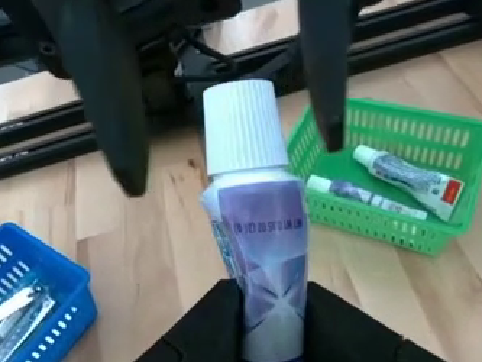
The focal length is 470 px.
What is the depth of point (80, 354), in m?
0.38
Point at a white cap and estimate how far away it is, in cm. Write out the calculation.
Location: (238, 116)
Endpoints: (204, 130), (279, 121)
Size in pixels = √((279 - 204)² + (130 - 121)²) = 76 px
True size ≈ 1.5 cm
Depth = focal length · true size / size in pixels = 470 · 1.5 / 76 = 9.3 cm
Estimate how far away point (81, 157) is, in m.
0.52
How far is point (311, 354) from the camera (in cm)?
9.0
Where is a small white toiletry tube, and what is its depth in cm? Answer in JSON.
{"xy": [254, 228], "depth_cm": 8.8}
